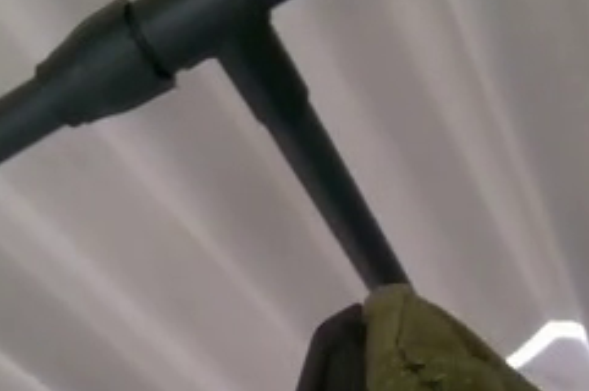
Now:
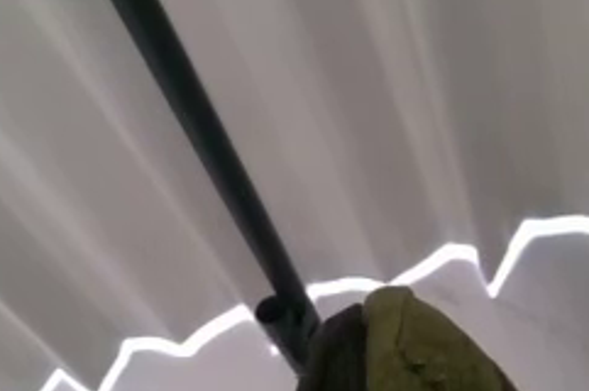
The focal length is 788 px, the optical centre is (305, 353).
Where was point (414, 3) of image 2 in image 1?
[498, 108]
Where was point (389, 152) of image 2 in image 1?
[485, 248]
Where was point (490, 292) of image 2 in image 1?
out of view
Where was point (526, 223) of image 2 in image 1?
out of view
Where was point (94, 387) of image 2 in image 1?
out of view
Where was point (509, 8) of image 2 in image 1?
out of view
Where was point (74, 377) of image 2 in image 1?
out of view
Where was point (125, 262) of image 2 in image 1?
out of view
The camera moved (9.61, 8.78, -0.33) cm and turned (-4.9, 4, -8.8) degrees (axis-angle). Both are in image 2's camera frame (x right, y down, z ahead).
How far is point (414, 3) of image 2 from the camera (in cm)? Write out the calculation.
Match in image 1: (498, 108)
Lens distortion: small
With the camera's turn undone = (498, 108) rotated by (4.9, -4, 8.8) degrees = (486, 66)
Shift in x = 486 - 414 = 72 px
Pixels from centre = 486 - 305 = 181 px
Depth = (focal length × move right - pixels from centre × move ahead) / shift = (788 × 9.61 - 181 × (-0.33)) / 72 = (7572.68 - (-59.73)) / 72 = 7632.41 / 72 = 106.0 cm
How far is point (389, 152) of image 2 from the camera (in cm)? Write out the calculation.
Match in image 1: (485, 248)
Lens distortion: small
With the camera's turn undone = (485, 248) rotated by (4.9, -4, 8.8) degrees = (449, 205)
Shift in x = 449 - 389 = 60 px
Pixels from centre = 449 - 305 = 144 px
Depth = (focal length × move right - pixels from centre × move ahead) / shift = (788 × 9.61 - 144 × (-0.33)) / 60 = (7572.68 - (-47.52)) / 60 = 7620.2 / 60 = 127.0 cm
